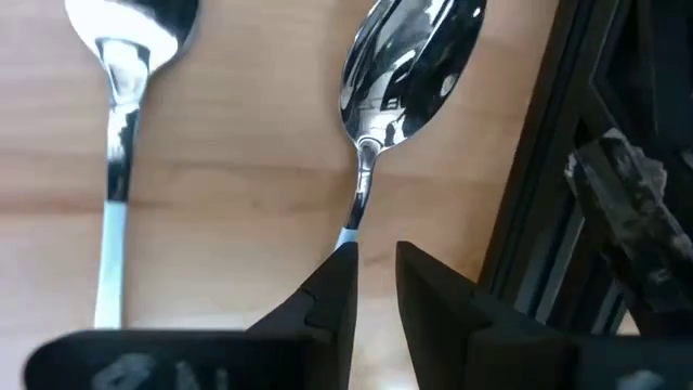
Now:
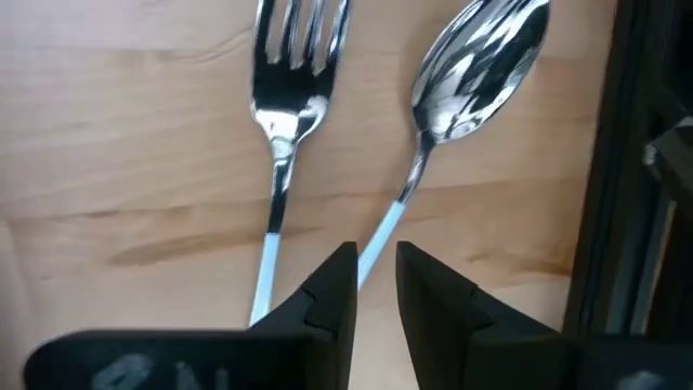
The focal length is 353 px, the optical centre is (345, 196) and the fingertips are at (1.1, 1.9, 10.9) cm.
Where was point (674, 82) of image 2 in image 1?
[606, 88]
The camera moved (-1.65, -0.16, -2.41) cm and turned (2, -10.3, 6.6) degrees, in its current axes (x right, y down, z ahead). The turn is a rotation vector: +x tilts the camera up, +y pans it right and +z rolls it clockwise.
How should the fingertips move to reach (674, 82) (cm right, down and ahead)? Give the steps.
Match in image 1: (606, 88)
Lens distortion: small
Corrected for the turn = (606, 88) rotated by (-2, 10.3, -6.6) degrees = (699, 47)
Parallax in y = 47 - 82 = -35 px
Pixels from centre = 47 - 196 = -149 px
Depth = (focal length * move down - pixels from centre * move ahead) / parallax = (353 * (-0.16) - (-149) * (-2.41)) / (-35) = (-56.48 - 359.09) / (-35) = -415.57 / (-35) = 11.9 cm
Right of the camera = (x - centre x) * depth / focal length = (674 - 345) * 11.9 / 353 = 11.1 cm
Down from the camera = (y - centre y) * depth / focal length = (82 - 196) * 11.9 / 353 = -3.8 cm
Offset = (right, down, depth) - fingertips = (11.1, -3.8, 11.9) - (1.1, 1.9, 10.9) = (10.0, -5.7, 1.0) cm
Between the fingers? no
